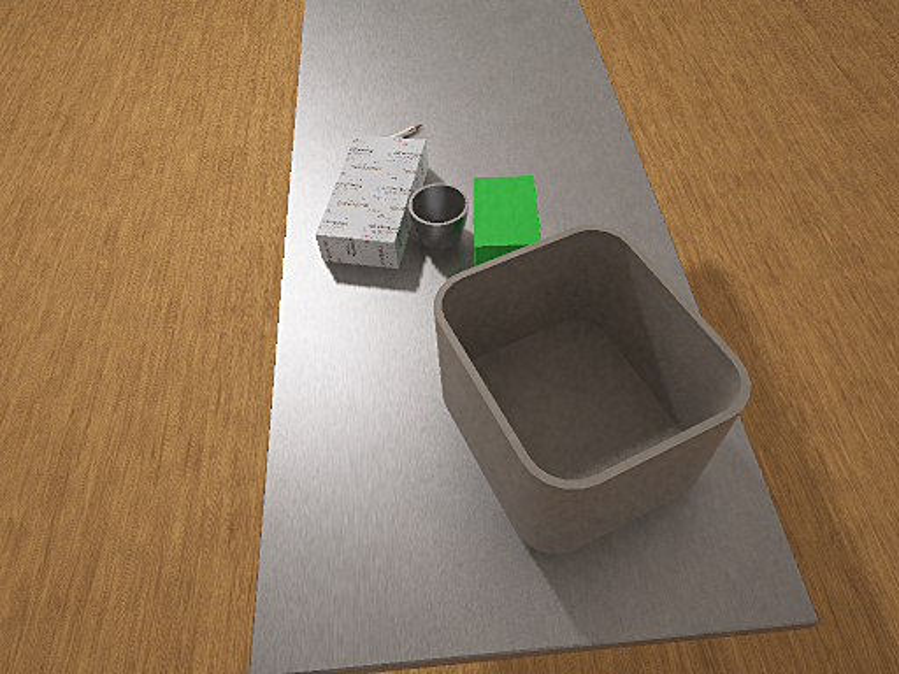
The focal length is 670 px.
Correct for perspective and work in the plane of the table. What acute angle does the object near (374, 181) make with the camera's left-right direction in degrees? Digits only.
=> 80
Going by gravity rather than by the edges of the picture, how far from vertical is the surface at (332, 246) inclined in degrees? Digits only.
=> 1
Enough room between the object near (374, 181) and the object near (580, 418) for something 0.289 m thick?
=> no
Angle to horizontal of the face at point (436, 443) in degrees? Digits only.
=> 0
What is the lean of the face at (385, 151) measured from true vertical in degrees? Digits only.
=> 90
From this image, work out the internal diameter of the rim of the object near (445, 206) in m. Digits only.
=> 0.069
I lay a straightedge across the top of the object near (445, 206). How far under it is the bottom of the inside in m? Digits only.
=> 0.053
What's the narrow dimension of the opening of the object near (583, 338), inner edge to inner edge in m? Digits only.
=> 0.199
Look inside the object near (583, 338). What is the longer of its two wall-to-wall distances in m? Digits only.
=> 0.229
